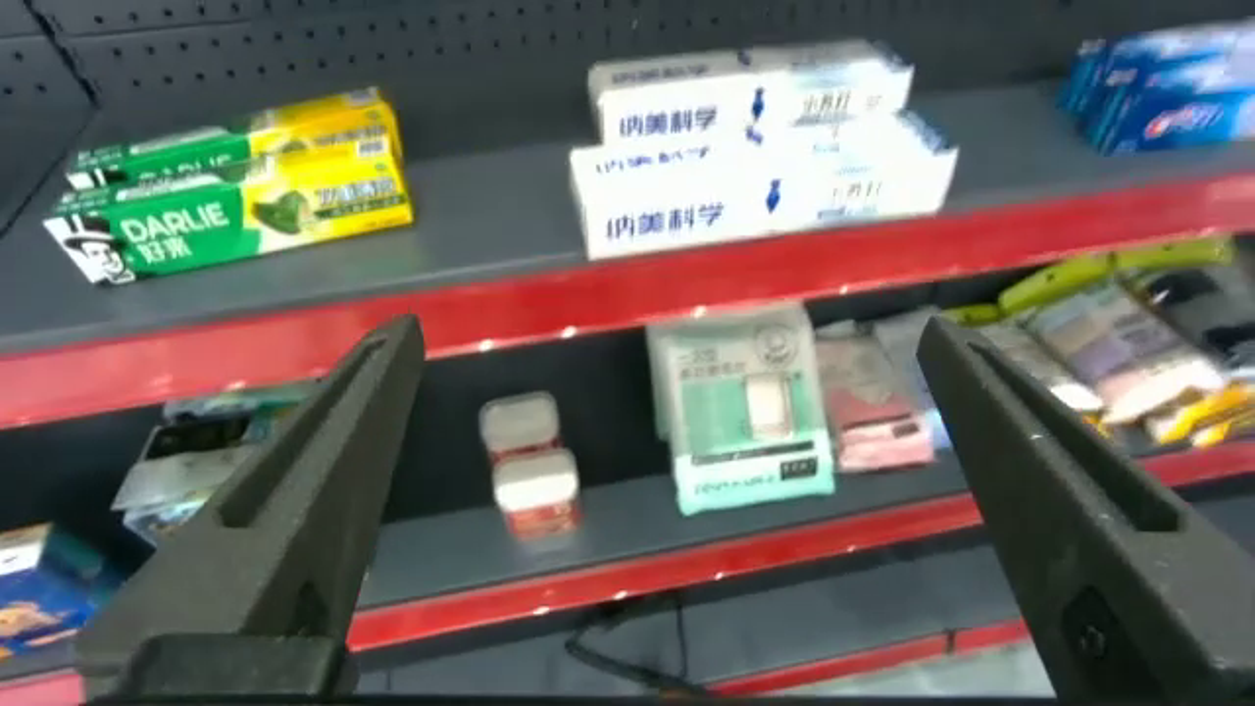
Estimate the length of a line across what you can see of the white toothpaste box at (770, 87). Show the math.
Real size ≈ 21.8 cm
Edge pixels: (592, 105), (912, 74)
Size in pixels = √((912 − 592)² + (105 − 74)²) = 321 px
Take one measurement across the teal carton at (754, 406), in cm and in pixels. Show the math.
Real size ≈ 18.0 cm
Edge pixels: (660, 421), (821, 396)
Size in pixels = √((821 − 660)² + (421 − 396)²) = 163 px
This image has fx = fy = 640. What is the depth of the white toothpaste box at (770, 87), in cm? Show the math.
Distance = focal length × real size ÷ size in pixels = 640 × 21.8 ÷ 321 = 43.5 cm
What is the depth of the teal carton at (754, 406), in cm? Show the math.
Distance = focal length × real size ÷ size in pixels = 640 × 18.0 ÷ 163 = 70.7 cm
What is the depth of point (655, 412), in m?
0.739
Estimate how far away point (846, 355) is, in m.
0.792
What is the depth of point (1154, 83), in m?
0.411
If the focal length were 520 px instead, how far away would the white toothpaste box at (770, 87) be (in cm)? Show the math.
Distance = focal length × real size ÷ size in pixels = 520 × 21.8 ÷ 321 = 35.3 cm
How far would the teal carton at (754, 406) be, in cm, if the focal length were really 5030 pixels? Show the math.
Distance = focal length × real size ÷ size in pixels = 5030 × 18.0 ÷ 163 = 555.5 cm
